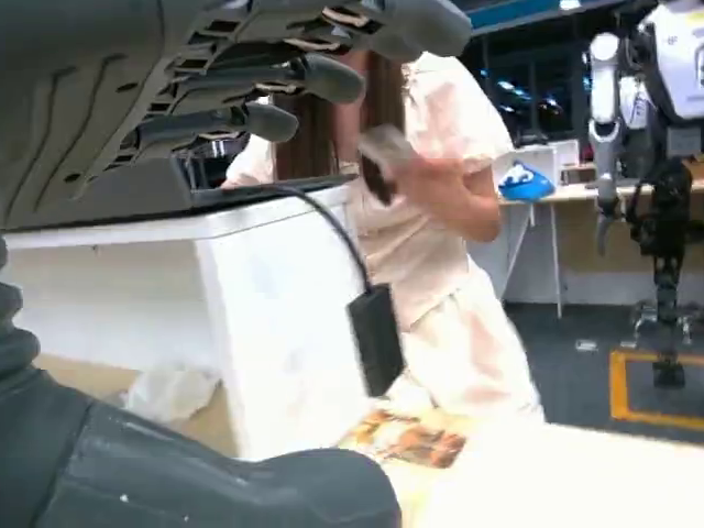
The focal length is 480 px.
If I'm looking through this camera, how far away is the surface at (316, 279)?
The picture puts the surface at (316, 279) at a depth of 416mm.

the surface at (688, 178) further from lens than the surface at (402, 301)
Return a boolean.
True

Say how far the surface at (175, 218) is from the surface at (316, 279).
The distance of the surface at (175, 218) from the surface at (316, 279) is about 130mm.

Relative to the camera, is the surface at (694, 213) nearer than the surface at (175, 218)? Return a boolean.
False

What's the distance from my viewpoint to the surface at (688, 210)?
Seen from the camera, the surface at (688, 210) lies at a depth of 1654mm.

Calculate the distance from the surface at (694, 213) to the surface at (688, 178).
The 3D distance between the surface at (694, 213) and the surface at (688, 178) comes to 188mm.

